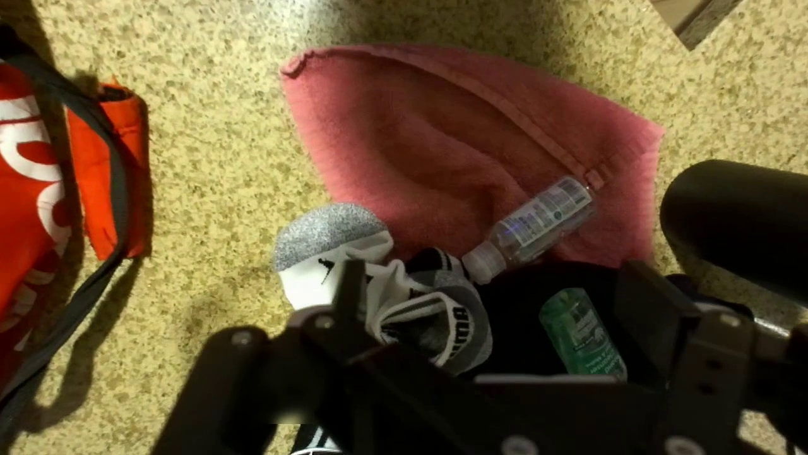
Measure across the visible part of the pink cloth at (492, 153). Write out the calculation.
Real span ≈ 25.5 cm
Opposite edges: (306, 146), (656, 161)
Apparent span = √((656 - 306)² + (161 - 146)²) = 350 px
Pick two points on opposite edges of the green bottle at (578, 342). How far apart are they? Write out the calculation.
Real span ≈ 3.7 cm
Opposite edges: (558, 354), (605, 328)
Apparent span = √((605 - 558)² + (354 - 328)²) = 54 px
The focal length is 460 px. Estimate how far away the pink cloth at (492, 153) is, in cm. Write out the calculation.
Depth = focal length · real span / apparent span = 460 · 25.5 / 350 = 33.5 cm
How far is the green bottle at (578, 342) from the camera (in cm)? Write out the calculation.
Depth = focal length · real span / apparent span = 460 · 3.7 / 54 = 31.5 cm
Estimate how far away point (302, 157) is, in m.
0.317
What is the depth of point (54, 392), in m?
0.342
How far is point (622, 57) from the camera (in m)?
0.324
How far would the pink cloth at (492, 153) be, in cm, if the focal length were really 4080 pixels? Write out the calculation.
Depth = focal length · real span / apparent span = 4080 · 25.5 / 350 = 297.3 cm
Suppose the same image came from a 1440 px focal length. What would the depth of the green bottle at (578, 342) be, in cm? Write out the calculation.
Depth = focal length · real span / apparent span = 1440 · 3.7 / 54 = 98.7 cm
